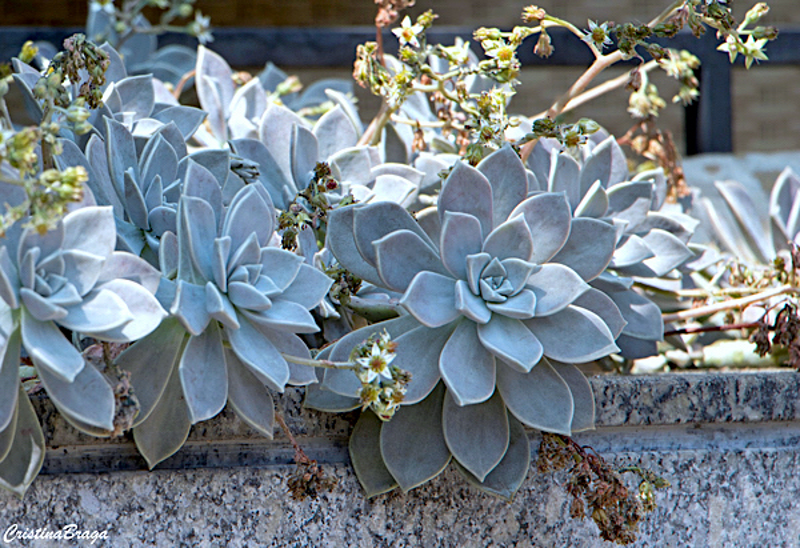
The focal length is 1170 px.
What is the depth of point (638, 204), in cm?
57.9
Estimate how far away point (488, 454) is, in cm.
48.1
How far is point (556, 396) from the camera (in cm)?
47.9
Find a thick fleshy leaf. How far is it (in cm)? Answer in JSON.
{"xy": [414, 439], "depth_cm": 48.7}
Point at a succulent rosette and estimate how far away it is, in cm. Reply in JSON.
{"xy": [475, 326], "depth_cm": 47.9}
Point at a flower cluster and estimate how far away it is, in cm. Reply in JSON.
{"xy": [380, 376], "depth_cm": 44.9}
